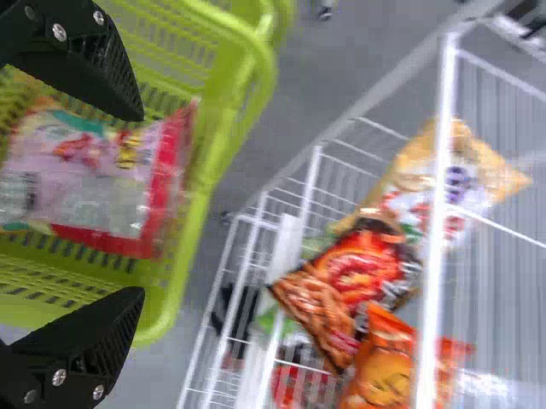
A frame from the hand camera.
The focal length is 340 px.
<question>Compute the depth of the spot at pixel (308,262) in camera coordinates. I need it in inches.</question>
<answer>approximately 18 in</answer>
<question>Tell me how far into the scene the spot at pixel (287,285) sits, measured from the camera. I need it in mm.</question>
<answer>approximately 453 mm</answer>
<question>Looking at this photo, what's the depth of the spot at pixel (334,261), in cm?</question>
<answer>approximately 46 cm</answer>
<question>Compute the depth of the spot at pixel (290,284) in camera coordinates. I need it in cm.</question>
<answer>approximately 45 cm</answer>
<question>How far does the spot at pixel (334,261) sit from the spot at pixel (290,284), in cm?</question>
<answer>approximately 7 cm</answer>
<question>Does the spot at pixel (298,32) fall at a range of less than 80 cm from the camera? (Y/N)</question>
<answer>N</answer>
